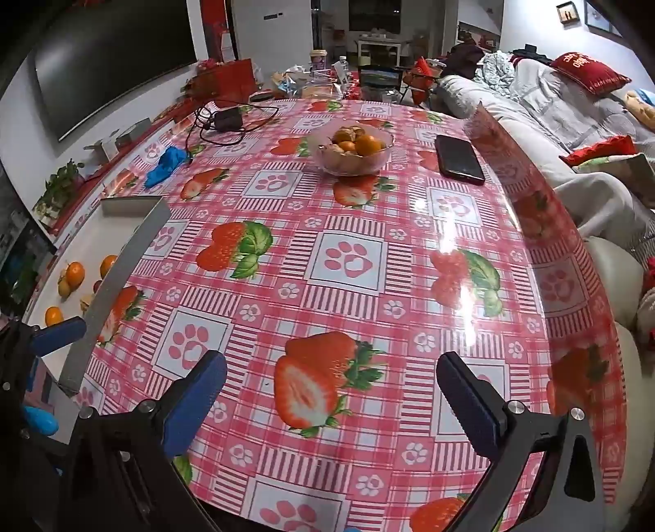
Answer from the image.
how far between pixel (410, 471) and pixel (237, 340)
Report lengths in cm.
Just about 17.6cm.

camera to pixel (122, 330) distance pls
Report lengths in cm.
Estimated at 20.6cm.

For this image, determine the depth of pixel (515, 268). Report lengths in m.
I'd estimate 0.236m.

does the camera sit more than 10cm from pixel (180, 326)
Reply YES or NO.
YES

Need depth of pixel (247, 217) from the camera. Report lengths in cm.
The depth is 29.3cm.

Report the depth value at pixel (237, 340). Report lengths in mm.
Looks like 203mm.

